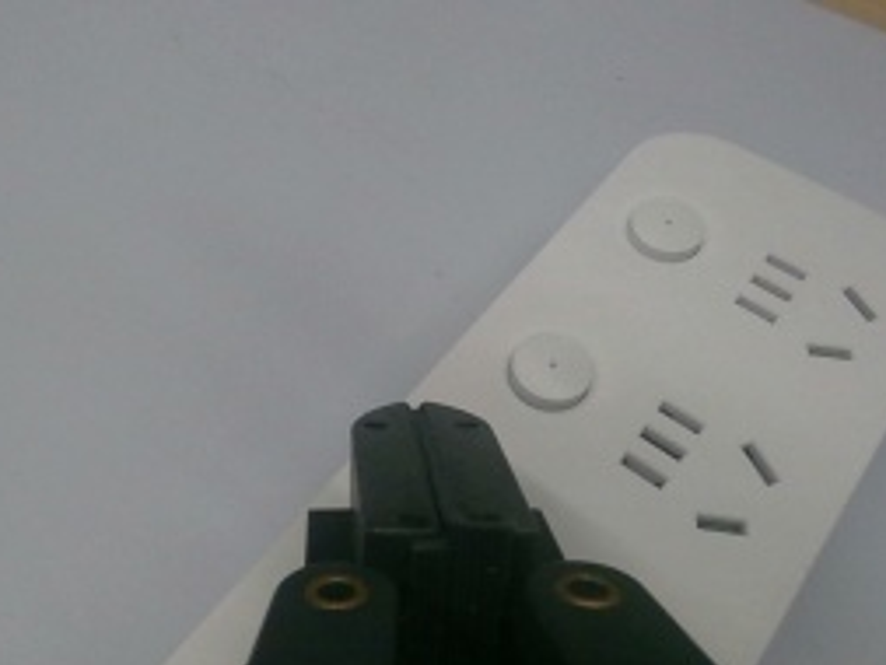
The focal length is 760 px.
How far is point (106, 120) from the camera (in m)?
0.211
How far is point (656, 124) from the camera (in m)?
0.208
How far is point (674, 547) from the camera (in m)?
0.118
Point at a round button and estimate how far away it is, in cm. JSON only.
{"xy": [551, 369], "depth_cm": 13.2}
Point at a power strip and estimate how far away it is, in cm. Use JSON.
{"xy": [684, 365], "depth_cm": 13.4}
